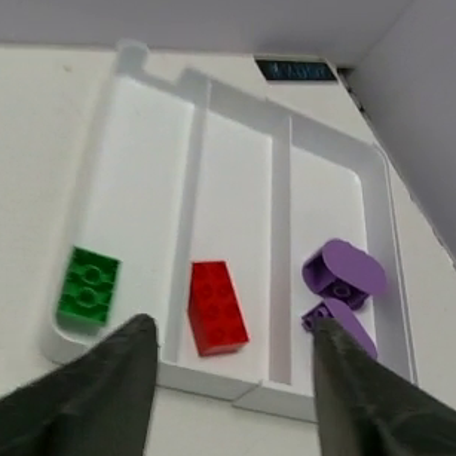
Carrying the purple brick at (340, 272) to the studded red block at (214, 311) means a horizontal move to the left in the frame.
Taking the tray at (201, 170) as reference, the purple brick at (340, 272) appears on the right side in the photo.
Toward the studded red block at (214, 311), the tray at (201, 170) must move in the image in this vertical direction: down.
Vertical direction in the photo, the tray at (201, 170) to the purple brick at (340, 272): down.
